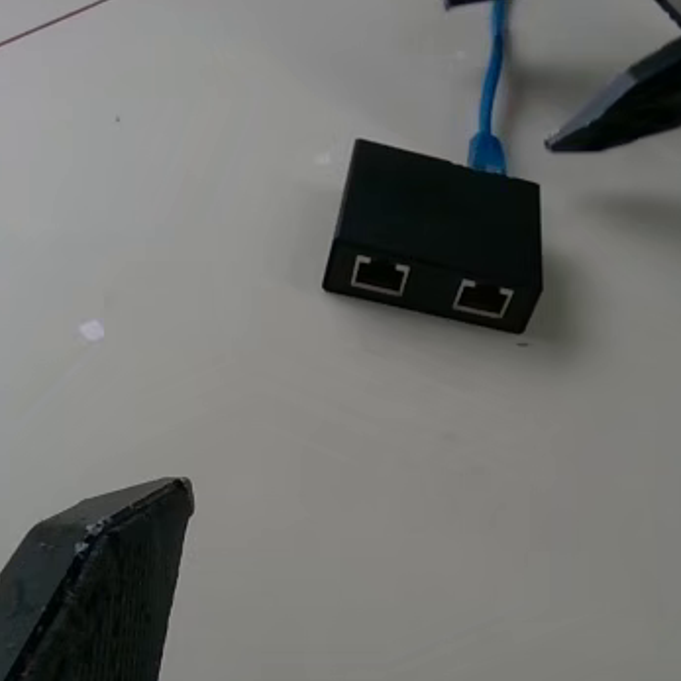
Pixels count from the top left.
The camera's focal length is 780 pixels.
how wide the small black box is? Round it. Reply in plain English.
=> Looks like 6 cm.
